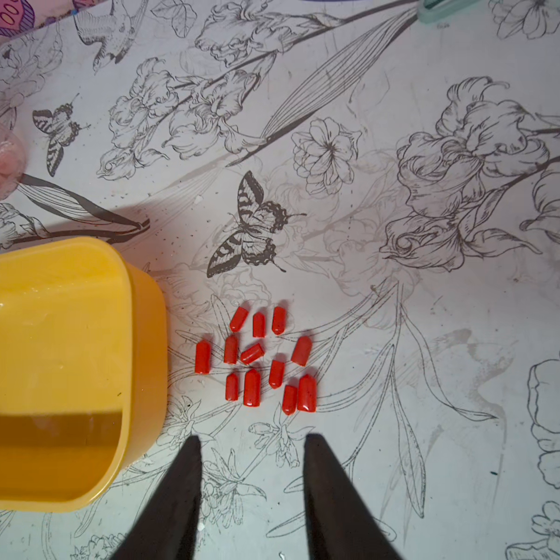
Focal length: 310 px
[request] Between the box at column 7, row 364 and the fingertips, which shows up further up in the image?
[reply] In the image, the box at column 7, row 364 appears further up.
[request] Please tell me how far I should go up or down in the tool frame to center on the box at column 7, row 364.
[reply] You'd move 12.4 cm down.
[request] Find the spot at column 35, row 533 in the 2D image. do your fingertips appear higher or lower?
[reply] The fingertips are higher in the 2D image.
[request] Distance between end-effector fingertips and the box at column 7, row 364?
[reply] approx 32.4 cm
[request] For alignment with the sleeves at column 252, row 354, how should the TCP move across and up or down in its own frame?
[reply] Move 0.2 cm left and 6.6 cm down.
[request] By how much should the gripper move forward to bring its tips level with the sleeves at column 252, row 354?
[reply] It's 12.2 cm.
